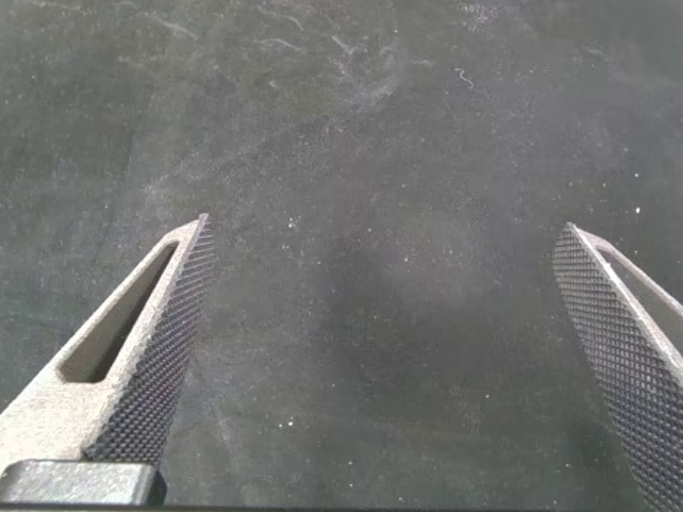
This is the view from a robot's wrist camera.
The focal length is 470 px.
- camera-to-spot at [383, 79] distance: 23 cm.
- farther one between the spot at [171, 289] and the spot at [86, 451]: The spot at [171, 289].
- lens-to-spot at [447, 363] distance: 19 cm.
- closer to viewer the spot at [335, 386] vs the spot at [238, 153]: The spot at [335, 386].
